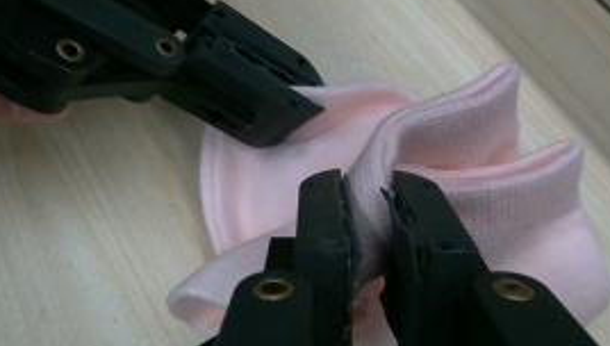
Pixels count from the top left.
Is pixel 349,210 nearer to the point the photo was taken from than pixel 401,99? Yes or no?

Yes

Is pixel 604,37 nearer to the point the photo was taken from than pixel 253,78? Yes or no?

No

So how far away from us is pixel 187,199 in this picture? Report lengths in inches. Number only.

6.1

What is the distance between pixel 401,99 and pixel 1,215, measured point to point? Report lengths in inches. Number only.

5.1

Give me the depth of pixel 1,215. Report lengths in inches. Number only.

6.1

